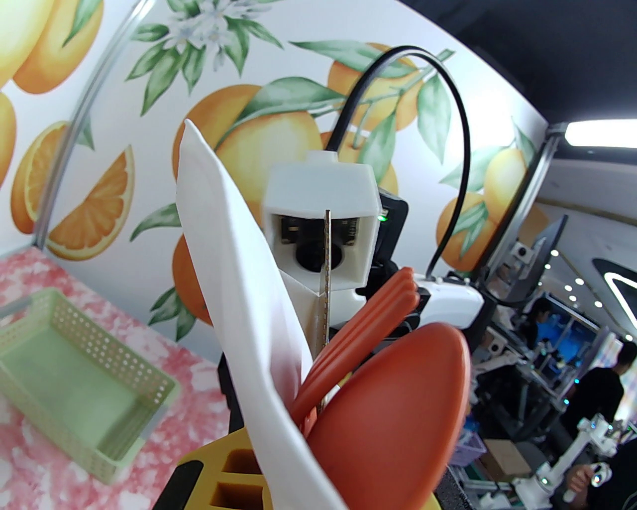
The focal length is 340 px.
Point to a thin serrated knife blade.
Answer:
(326, 299)

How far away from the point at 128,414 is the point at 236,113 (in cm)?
59.3

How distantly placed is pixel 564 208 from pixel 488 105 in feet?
12.658

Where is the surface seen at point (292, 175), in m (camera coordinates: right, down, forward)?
(-0.006, -0.029, 0.120)

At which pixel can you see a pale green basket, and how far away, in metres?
(74,373), 0.416 metres

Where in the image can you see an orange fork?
[358, 338]

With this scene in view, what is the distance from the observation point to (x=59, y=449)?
0.922 ft

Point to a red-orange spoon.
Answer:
(398, 413)

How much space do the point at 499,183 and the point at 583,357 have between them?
3.553 meters

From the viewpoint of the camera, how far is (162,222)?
26.61 inches

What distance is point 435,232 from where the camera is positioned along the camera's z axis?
711mm

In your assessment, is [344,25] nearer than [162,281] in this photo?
Yes

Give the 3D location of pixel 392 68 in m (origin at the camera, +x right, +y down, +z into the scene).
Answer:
(0.176, -0.399, 0.616)

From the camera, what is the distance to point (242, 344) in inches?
2.42

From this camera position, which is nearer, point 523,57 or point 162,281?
point 162,281

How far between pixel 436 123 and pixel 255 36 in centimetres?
43.2

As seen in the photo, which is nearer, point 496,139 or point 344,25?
point 344,25

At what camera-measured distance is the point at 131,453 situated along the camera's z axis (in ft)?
0.958

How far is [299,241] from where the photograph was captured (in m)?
0.125

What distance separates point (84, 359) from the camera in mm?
457

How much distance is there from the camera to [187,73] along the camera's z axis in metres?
0.597
